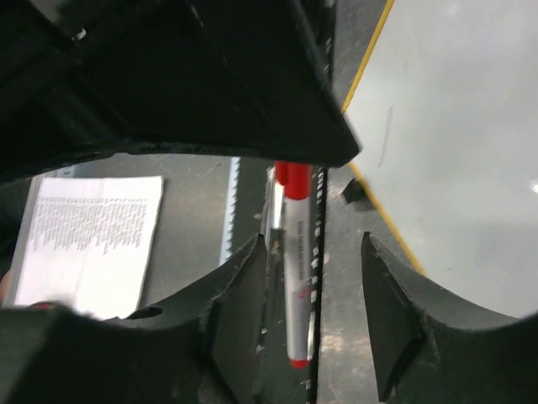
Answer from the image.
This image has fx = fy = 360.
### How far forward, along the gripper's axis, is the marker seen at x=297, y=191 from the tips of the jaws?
1.2 cm.

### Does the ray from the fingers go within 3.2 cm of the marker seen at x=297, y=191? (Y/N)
Y.

